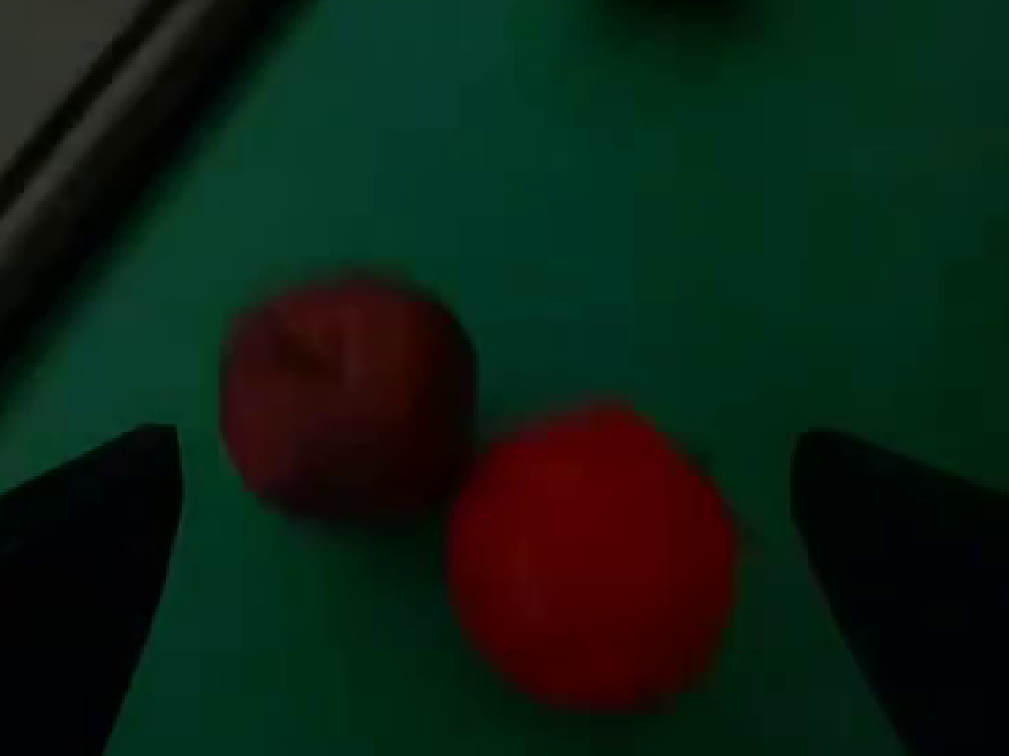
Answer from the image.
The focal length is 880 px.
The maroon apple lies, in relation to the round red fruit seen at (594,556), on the left side of it in the image.
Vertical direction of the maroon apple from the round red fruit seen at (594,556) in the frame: up
